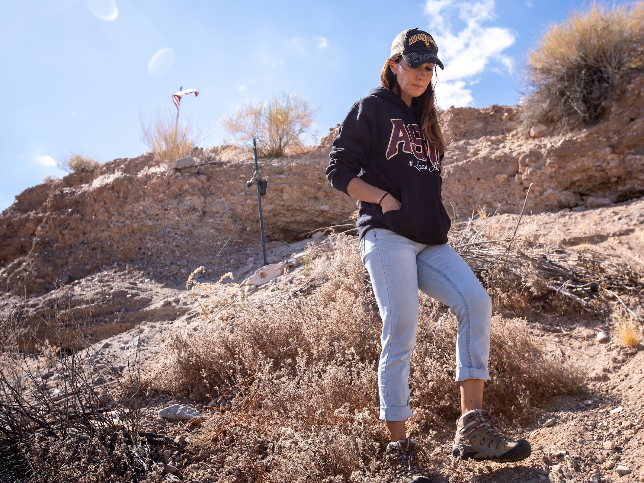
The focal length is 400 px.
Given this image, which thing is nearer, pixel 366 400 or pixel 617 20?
pixel 366 400

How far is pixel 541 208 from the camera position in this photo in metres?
5.91

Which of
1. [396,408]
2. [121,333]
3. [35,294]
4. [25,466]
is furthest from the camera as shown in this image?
[35,294]

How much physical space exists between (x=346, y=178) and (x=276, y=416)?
118cm

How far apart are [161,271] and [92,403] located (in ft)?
19.3

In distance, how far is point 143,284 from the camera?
7.21 meters

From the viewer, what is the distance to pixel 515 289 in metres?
3.41

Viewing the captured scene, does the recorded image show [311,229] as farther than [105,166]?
No

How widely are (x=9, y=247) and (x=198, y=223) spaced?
188 inches

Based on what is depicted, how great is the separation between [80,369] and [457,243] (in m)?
3.20

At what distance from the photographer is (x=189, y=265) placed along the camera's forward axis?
304 inches

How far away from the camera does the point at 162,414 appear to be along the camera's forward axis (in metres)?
2.48

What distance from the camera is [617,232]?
13.7 ft

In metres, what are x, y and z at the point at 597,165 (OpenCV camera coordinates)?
(3.91, -1.08, 5.61)

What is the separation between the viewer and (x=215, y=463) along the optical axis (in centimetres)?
198

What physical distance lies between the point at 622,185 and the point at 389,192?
5.37m

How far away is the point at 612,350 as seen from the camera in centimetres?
263

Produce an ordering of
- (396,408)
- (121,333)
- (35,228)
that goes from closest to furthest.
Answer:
(396,408)
(121,333)
(35,228)

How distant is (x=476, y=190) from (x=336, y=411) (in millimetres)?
5751

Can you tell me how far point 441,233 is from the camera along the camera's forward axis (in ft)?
5.86

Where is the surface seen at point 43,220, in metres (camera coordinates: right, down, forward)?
(-6.03, -0.45, 9.01)

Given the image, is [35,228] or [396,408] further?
[35,228]

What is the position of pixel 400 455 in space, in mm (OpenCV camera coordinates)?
(305, 832, 1563)
